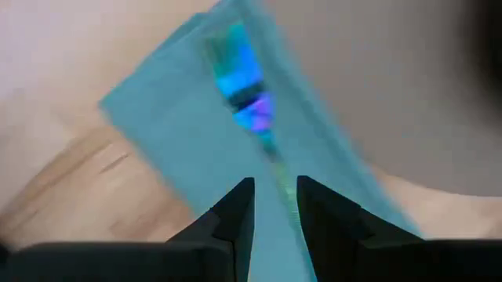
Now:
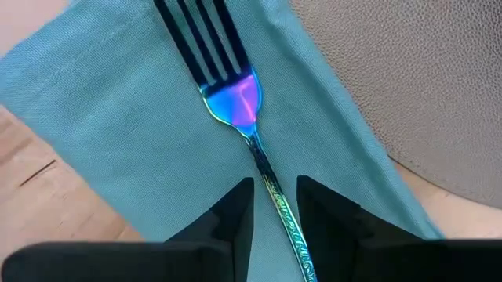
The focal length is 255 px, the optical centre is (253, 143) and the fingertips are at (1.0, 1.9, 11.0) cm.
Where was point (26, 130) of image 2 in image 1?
[113, 133]
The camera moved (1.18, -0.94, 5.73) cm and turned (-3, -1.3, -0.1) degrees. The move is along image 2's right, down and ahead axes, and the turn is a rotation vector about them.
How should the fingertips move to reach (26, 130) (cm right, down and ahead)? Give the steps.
Match in image 1: (113, 133)
Lens distortion: small
Corrected for the turn = (113, 133) rotated by (3, 1.3, 0.1) degrees = (120, 120)
Shift in x = 120 − 26 = 94 px
Pixels from centre = 120 − 253 = -133 px
Depth = (focal length × move right − pixels from centre × move ahead) ÷ shift = (255 × 1.18 − (-133) × 5.73) ÷ 94 = (300.9 − (-762.09)) ÷ 94 = 1062.99 ÷ 94 = 11.3 cm
Right of the camera = (x − centre x) × depth ÷ focal length = (26 − 253) × 11.3 ÷ 255 = -10.1 cm
Down from the camera = (y − centre y) × depth ÷ focal length = (130 − 143) × 11.3 ÷ 255 = -0.6 cm
Offset = (right, down, depth) − fingertips = (-10.1, -0.6, 11.3) − (1.0, 1.9, 11.0) = (-11.1, -2.5, 0.3) cm
Would closing now pinch that exact spot? no
